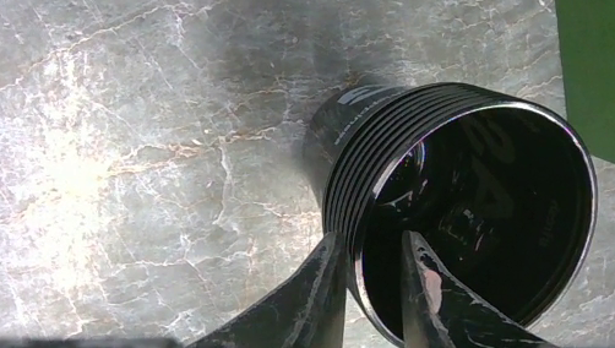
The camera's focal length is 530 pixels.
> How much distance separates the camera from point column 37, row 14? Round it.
Somewhere near 9 inches.
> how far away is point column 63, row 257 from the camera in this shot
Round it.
Looks like 10 inches.
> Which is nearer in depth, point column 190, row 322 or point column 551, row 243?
Closer: point column 551, row 243
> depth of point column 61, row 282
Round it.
10 inches from the camera.
